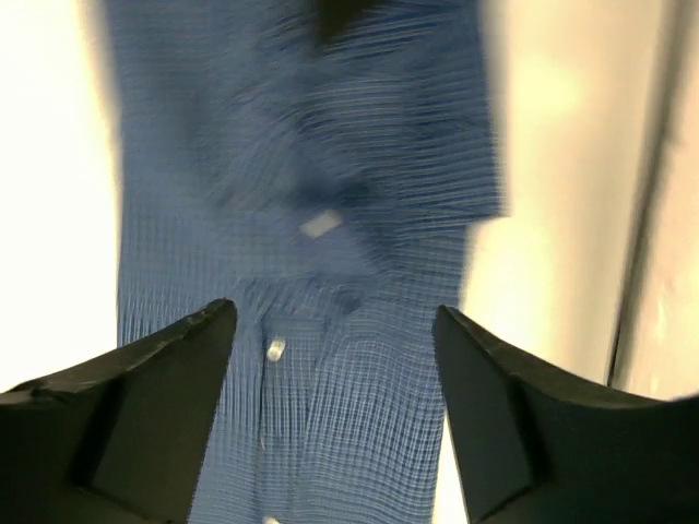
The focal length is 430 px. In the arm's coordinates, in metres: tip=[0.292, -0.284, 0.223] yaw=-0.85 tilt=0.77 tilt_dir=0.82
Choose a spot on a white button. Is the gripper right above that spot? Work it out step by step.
White button: pixel (329, 218)
Going straight down, the gripper lands at: (366, 259)
Gap right in the image ≈ -0.029 m
Gap up in the image ≈ 0.032 m
Image right, in the arm's axes = (cos(yaw), sin(yaw)) = (cos(-0.85), sin(-0.85)) = (0.660, -0.751)
Image up, in the arm's axes = (-sin(yaw), cos(yaw)) = (0.751, 0.660)
Move = gap right × image right + gap up × image up = -0.029 × (0.660, -0.751) + 0.032 × (0.751, 0.660) = (0.005, 0.043) m
Target = tip + move = (0.292, -0.284) + (0.005, 0.043) = (0.297, -0.241) m
Distance to move = √(0.005² + 0.043²) = 0.043 m
Lined up (within 0.02 m)? 0.043 ≥ 0.02, so no
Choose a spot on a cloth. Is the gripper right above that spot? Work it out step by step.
Cloth: pixel (307, 180)
Going straight down, the gripper lands at: (366, 259)
Gap right in the image ≈ -0.046 m
Gap up in the image ≈ 0.062 m
Image right, in the arm's axes = (cos(yaw), sin(yaw)) = (cos(-0.85), sin(-0.85)) = (0.660, -0.751)
Image up, in the arm's axes = (-sin(yaw), cos(yaw)) = (0.751, 0.660)
Move = gap right × image right + gap up × image up = -0.046 × (0.660, -0.751) + 0.062 × (0.751, 0.660) = (0.016, 0.075) m
Target = tip + move = (0.292, -0.284) + (0.016, 0.075) = (0.308, -0.209) m
Distance to move = √(0.016² + 0.075²) = 0.077 m
Lined up (within 0.02 m)? 0.077 ≥ 0.02, so no
